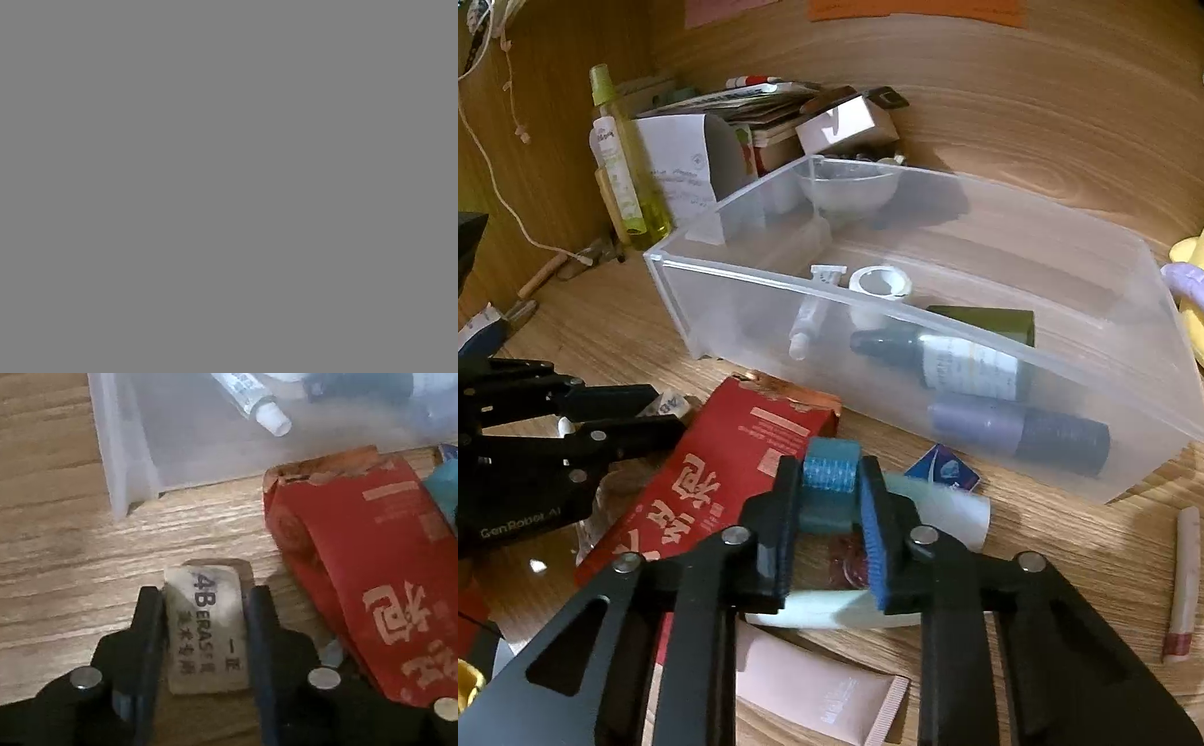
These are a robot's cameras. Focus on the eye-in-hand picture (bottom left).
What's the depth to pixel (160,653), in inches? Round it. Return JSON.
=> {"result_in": 4}
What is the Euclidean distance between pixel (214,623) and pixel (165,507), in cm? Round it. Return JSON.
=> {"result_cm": 5}
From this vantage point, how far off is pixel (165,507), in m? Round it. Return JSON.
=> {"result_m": 0.15}
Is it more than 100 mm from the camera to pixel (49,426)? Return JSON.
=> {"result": true}
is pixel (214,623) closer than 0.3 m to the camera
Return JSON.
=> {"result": true}
